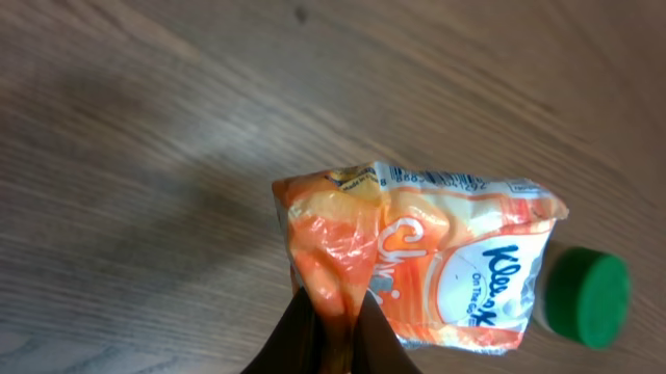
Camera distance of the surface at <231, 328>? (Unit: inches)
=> about 7.8 inches
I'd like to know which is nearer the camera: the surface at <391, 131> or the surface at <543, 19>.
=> the surface at <391, 131>
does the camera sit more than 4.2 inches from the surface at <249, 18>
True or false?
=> true
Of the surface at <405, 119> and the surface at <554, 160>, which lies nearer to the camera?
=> the surface at <405, 119>
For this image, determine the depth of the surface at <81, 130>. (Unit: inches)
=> about 6.2 inches
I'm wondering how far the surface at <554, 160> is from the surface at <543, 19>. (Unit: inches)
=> about 5.3 inches
